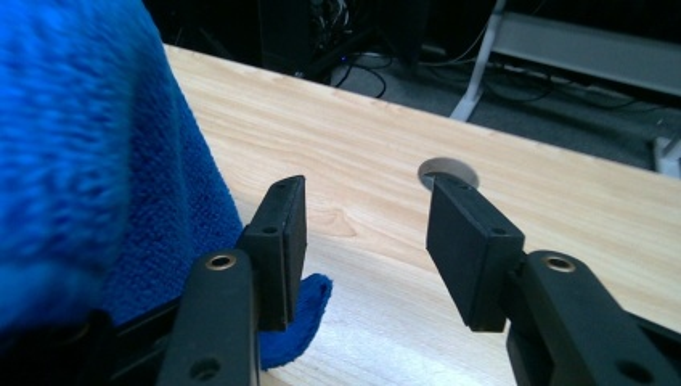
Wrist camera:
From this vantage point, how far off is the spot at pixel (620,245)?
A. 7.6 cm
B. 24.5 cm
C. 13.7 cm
B
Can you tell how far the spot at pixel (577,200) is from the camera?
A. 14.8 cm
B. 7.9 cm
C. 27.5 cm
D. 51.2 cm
C
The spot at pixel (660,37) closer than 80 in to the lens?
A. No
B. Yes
B
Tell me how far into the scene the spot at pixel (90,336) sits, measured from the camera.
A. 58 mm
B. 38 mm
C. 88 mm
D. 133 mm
A
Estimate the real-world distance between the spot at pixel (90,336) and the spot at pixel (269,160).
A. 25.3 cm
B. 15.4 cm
A
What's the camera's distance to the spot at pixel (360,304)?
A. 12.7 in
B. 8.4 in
B
